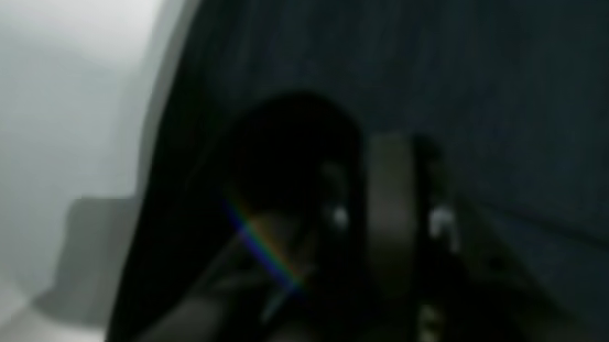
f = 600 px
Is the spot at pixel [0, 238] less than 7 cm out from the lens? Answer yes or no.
No
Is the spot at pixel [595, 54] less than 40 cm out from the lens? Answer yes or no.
Yes
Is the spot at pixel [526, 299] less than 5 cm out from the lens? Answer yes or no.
No
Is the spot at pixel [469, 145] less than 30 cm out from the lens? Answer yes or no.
Yes
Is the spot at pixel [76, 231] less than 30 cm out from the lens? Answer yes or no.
Yes
